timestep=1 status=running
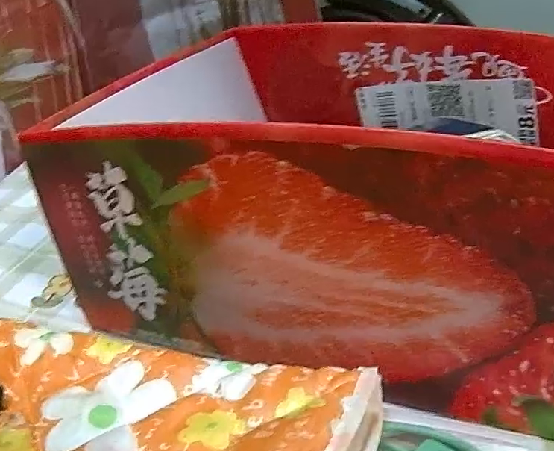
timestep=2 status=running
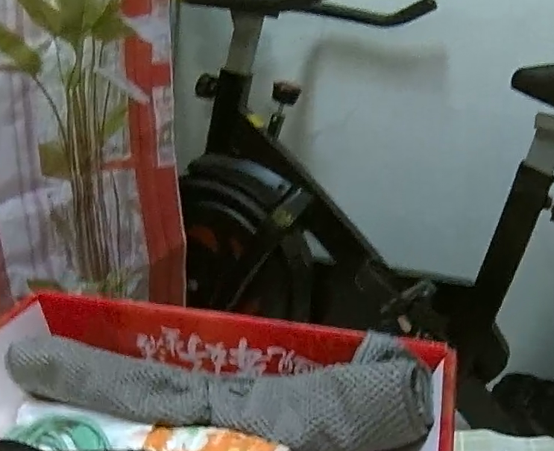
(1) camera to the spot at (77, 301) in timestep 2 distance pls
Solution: 39.0 centimetres.
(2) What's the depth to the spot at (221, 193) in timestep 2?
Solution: 113.3 centimetres.
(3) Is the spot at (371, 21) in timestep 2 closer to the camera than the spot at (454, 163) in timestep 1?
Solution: No.
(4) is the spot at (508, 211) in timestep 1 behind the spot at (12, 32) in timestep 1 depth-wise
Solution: No.
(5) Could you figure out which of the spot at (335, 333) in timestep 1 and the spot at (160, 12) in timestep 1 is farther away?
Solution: The spot at (160, 12) in timestep 1.
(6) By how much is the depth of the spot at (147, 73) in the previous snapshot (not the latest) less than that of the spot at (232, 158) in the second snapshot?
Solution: 78.3 centimetres.
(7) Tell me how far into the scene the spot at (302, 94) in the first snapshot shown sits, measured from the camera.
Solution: 43.6 centimetres.
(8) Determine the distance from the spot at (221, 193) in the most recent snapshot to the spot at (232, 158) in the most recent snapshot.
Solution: 7.5 centimetres.
